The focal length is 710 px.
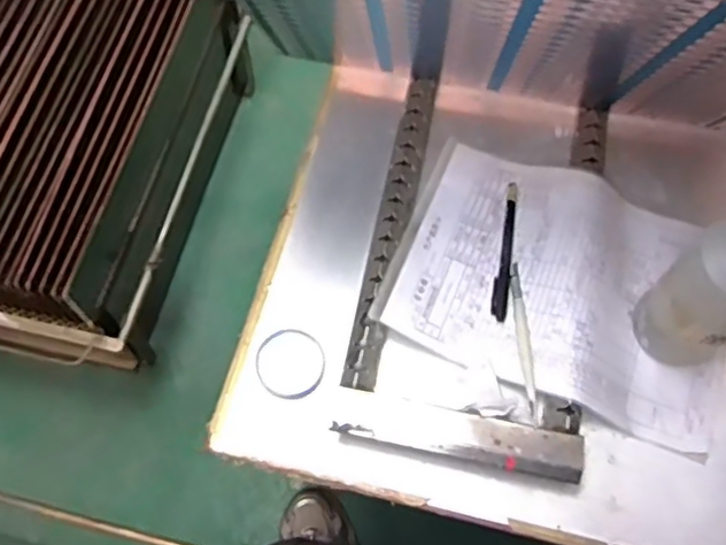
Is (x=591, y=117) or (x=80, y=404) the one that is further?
(x=80, y=404)

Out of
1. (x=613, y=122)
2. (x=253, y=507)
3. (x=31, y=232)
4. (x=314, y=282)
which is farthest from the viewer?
(x=253, y=507)

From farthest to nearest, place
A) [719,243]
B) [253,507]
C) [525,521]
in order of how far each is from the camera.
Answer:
1. [253,507]
2. [525,521]
3. [719,243]

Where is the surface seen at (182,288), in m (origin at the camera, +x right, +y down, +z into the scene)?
(-0.300, 0.026, 1.170)

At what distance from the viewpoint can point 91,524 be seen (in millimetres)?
850

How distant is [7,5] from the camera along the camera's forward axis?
97.6cm

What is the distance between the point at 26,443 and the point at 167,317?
0.273 metres

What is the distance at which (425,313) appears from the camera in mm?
605

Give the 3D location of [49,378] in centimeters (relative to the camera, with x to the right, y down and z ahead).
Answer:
(-48.8, 16.6, 110.2)

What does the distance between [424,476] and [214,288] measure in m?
0.694

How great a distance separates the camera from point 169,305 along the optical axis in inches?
45.96

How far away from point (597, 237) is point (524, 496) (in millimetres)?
231

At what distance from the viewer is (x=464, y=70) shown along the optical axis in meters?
0.675

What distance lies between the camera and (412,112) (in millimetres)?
679

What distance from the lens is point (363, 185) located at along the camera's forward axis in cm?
68.4

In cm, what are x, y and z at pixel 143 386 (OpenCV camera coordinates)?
(-34.3, 17.8, 110.1)

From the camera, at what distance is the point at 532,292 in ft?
2.004

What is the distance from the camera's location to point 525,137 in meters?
0.702

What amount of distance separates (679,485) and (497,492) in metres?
0.146

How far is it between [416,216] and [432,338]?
0.117 meters

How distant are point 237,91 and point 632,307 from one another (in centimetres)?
91.7

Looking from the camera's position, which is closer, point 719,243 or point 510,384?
point 719,243

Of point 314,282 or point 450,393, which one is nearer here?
point 450,393
